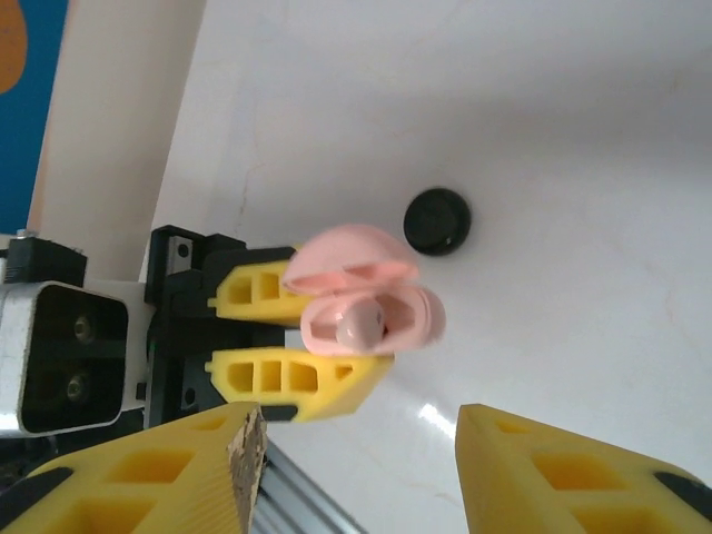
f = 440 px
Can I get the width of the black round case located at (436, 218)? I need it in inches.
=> 1.8 inches.
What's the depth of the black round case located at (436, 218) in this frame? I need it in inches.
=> 11.8 inches.
